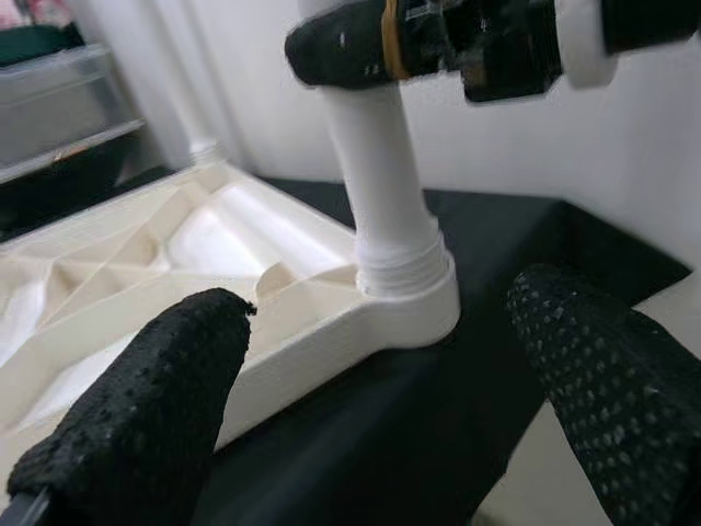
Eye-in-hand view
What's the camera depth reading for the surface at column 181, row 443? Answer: 6.6 centimeters
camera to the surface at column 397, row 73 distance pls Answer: 17.5 centimeters
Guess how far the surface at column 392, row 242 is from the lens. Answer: 23.2 centimeters
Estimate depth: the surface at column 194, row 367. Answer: 7.1 centimeters
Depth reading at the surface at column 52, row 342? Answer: 29.3 centimeters
